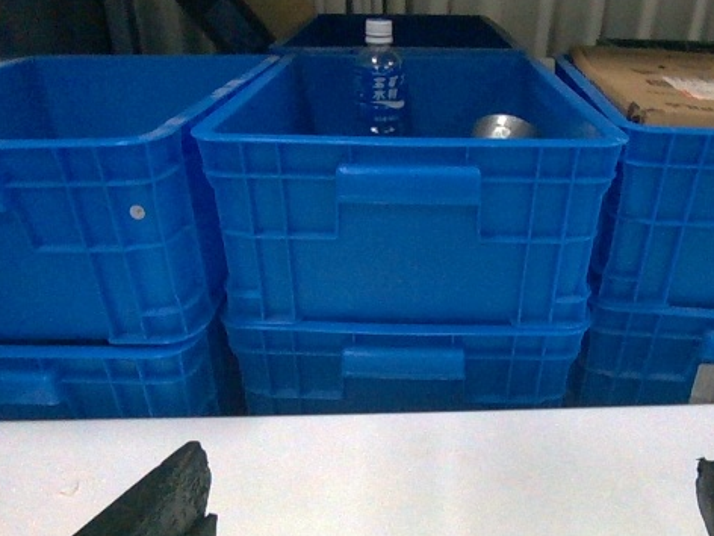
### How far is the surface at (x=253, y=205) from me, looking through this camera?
47.1 cm

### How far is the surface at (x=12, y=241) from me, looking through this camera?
46.1 cm

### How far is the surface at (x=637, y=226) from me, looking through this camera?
49.7 cm

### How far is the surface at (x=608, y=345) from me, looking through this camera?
54.7 cm

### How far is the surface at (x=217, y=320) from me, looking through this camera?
53.3 cm

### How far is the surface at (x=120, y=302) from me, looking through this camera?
47.8 cm

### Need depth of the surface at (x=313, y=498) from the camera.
41.4 cm

